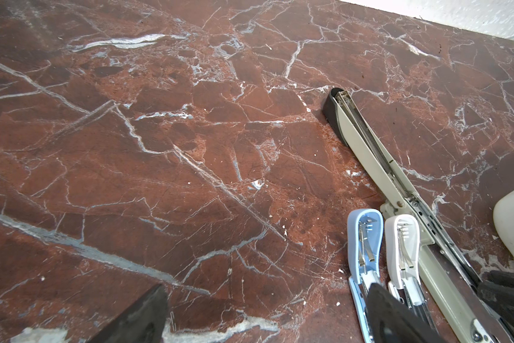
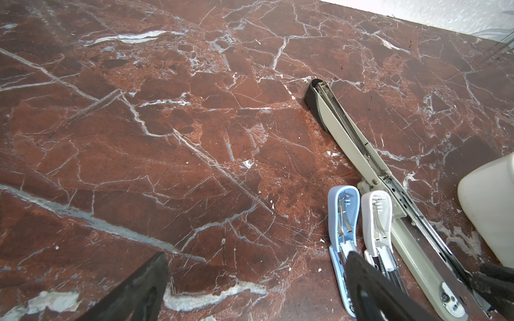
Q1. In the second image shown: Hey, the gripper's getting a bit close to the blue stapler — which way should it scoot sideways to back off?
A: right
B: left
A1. B

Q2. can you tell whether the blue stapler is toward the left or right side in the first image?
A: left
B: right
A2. B

